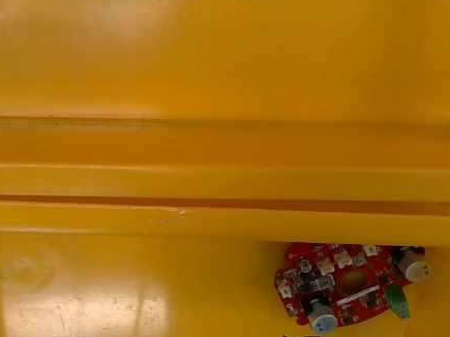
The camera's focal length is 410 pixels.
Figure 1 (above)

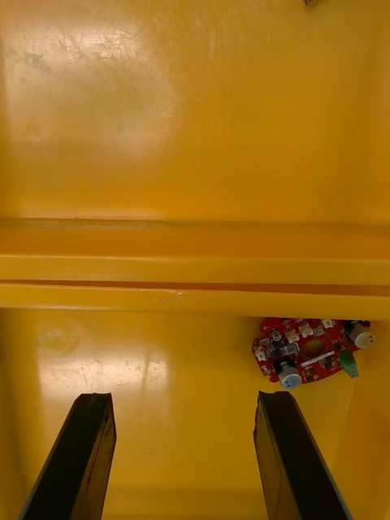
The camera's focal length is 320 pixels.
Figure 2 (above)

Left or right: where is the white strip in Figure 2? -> right
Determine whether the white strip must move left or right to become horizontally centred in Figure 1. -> left
